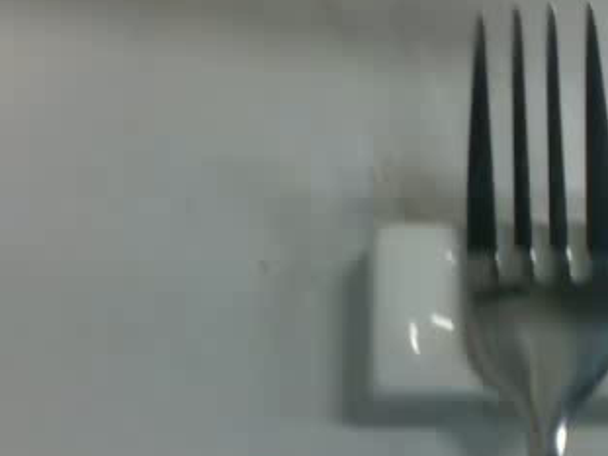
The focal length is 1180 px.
The segment joining the surface at (x=417, y=370) and the surface at (x=61, y=445) has a length of 2.8 inches.
Out of the surface at (x=86, y=28) and the surface at (x=417, y=370), the one further from the camera is the surface at (x=86, y=28).
Relative to the camera, the surface at (x=159, y=413) sits at a depth of 8.9 inches.
The actual distance between the surface at (x=86, y=28) and the metal fork at (x=544, y=292) is close to 4.2 inches.
Given the surface at (x=538, y=255) and the surface at (x=63, y=98), the farther one from the lens is the surface at (x=63, y=98).
From the viewpoint of this photo, the metal fork at (x=544, y=292) is 8.1 inches away.
The depth at the surface at (x=376, y=435) is 8.6 inches.
From the viewpoint of this photo, the surface at (x=61, y=445) is 8.9 inches away.
